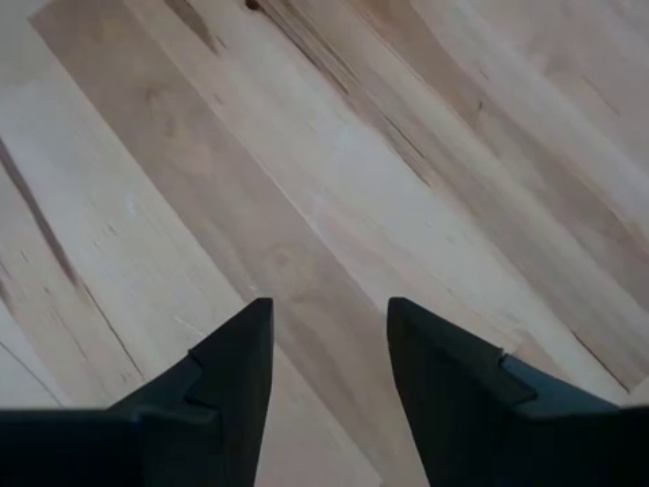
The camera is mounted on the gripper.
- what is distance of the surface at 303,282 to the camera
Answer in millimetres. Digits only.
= 192
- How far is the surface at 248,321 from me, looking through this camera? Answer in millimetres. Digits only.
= 87
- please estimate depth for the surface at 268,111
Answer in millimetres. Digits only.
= 205
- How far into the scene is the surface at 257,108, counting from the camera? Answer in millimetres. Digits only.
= 206
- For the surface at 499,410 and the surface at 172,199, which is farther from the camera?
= surface at 172,199
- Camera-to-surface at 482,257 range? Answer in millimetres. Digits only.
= 196
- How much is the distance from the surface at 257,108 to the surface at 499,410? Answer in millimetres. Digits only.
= 177
